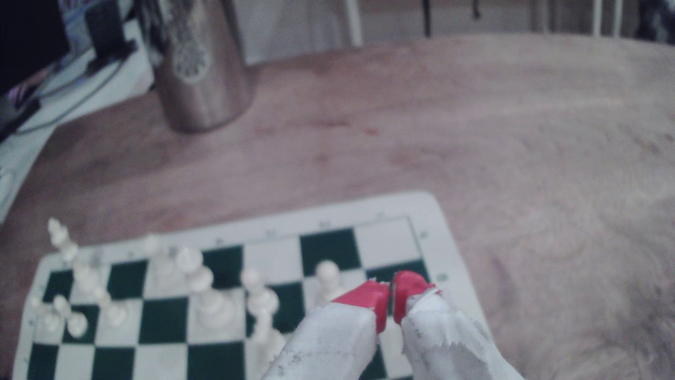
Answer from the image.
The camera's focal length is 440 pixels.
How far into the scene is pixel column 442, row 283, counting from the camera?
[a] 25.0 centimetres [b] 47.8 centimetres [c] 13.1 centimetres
a
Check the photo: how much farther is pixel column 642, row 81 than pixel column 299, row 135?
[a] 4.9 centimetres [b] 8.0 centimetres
b
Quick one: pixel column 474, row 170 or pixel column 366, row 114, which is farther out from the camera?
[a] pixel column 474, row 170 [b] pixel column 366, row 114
b
